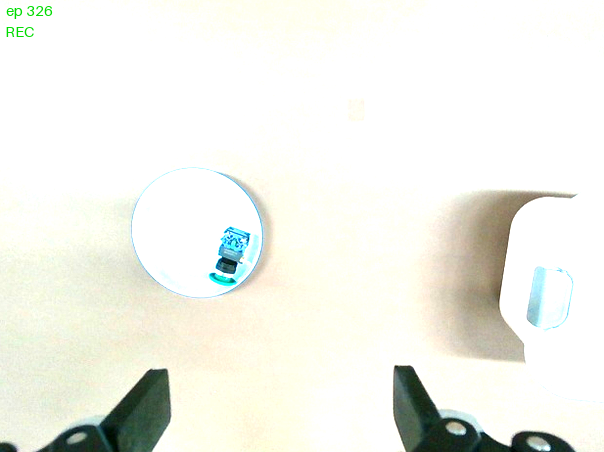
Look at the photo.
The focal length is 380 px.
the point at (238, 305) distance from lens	56.9 centimetres
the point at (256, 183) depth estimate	53.5 centimetres
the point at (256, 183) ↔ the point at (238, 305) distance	18.5 centimetres
